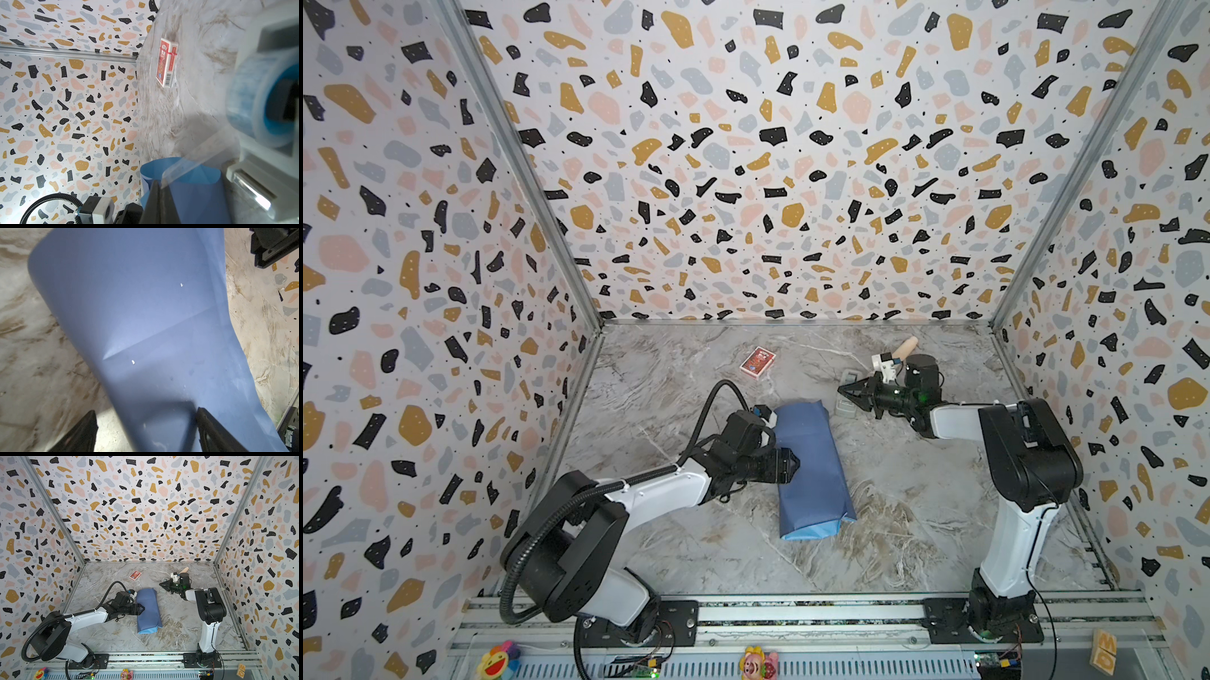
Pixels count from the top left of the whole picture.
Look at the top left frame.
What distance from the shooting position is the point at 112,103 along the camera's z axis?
2.504 ft

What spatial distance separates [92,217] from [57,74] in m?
0.683

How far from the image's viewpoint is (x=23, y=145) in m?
0.677

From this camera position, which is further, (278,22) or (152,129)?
(152,129)

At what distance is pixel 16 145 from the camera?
67.1 cm

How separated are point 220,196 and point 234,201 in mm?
24

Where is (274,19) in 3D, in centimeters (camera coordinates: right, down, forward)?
(6.3, -4.4, 6.1)

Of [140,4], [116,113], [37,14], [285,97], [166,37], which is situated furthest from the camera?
[116,113]

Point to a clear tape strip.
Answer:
(188, 159)

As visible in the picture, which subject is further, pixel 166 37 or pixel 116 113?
pixel 116 113

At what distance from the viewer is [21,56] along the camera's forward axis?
0.657 meters

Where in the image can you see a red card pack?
(166, 64)

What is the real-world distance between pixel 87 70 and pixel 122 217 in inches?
26.24

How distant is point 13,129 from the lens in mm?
667

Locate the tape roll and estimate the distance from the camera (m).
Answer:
(244,100), 0.064 m

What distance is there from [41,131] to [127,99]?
438 mm

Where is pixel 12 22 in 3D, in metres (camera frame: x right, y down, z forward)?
(-0.466, -0.287, 0.487)

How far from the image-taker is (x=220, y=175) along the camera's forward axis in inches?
5.71

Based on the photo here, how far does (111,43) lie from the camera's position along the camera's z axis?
0.625 metres

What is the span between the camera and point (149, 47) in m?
0.458
